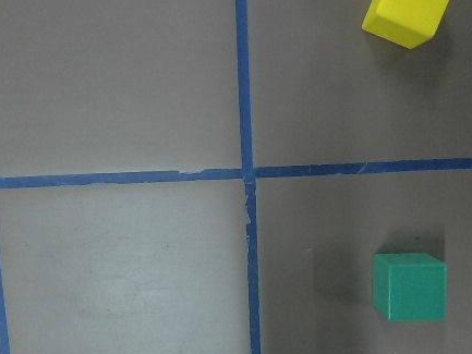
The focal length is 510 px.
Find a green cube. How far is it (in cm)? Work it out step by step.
Position in the image: (410, 282)
Endpoints: (373, 287), (446, 287)
Span in pixels = 446 - 373 = 73 px
Actual span ≈ 6.3 cm
Distance = focal length × actual span / span in pixels = 510 × 6.3 / 73 = 44.0 cm
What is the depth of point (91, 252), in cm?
46.9
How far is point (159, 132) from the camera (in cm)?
45.2
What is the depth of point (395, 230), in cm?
46.7
